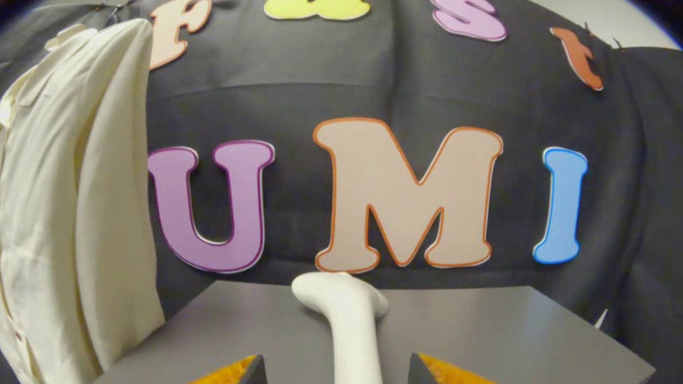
> Please report the distance between the lens and the steamer handle at (358,367).
[A] 16 cm [B] 8 cm [C] 57 cm [D] 30 cm
[A] 16 cm
> Between the spot at (299,170) and the grey table at (520,341), what's closest to the camera?
[A] the spot at (299,170) [B] the grey table at (520,341)
[B] the grey table at (520,341)
> Work out how far the steamer handle at (358,367) is from the grey table at (520,341).
[A] 14 cm [B] 21 cm [C] 31 cm [D] 47 cm
[B] 21 cm
> Estimate the camera's range to the spot at (407,133).
[A] 51 cm [B] 109 cm
[A] 51 cm
